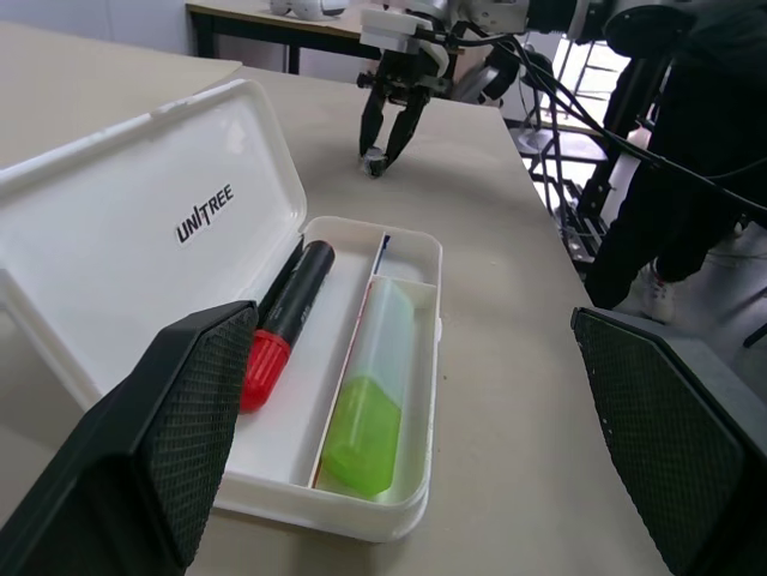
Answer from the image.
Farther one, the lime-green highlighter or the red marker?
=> The red marker
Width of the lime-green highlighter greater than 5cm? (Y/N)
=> N
